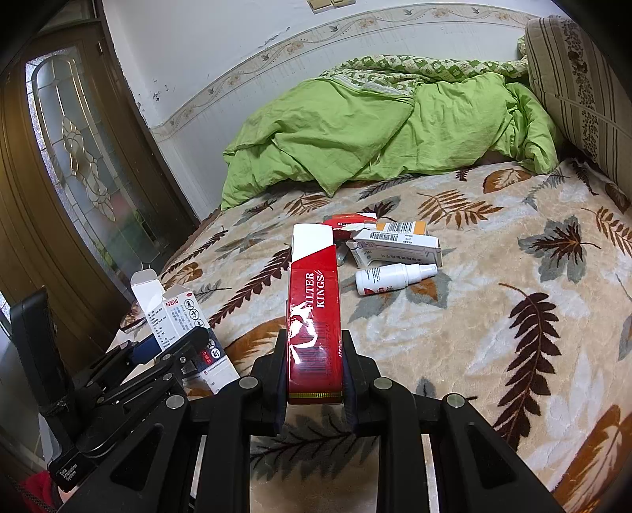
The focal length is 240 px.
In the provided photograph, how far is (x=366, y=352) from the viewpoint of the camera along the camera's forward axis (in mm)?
223

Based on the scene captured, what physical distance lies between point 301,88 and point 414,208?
55.2cm

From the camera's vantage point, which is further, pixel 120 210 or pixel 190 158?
pixel 190 158

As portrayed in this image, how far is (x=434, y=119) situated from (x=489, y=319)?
1.754ft

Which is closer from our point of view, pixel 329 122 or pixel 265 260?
pixel 265 260

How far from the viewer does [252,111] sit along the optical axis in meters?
0.840

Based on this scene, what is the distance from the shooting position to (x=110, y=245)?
73.9 centimetres

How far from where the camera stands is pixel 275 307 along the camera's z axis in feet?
1.076

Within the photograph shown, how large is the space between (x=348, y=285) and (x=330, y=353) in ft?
0.730

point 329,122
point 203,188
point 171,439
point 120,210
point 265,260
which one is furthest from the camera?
point 203,188

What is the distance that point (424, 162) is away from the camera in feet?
1.639

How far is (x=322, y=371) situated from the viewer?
3.71 inches

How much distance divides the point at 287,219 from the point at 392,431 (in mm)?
518

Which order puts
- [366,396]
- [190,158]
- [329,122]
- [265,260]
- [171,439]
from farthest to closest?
[190,158], [329,122], [265,260], [366,396], [171,439]

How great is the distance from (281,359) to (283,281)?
277 millimetres

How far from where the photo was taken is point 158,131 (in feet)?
2.978

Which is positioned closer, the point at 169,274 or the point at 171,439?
the point at 171,439

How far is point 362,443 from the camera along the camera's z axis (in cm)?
15.1

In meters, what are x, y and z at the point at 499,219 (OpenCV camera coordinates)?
(0.291, -0.082, 0.286)

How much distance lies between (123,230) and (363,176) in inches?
38.09

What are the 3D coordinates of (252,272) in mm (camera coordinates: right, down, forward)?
(-105, 1, 422)

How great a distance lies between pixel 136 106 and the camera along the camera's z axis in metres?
0.759

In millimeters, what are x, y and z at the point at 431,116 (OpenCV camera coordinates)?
(307, -399, 469)
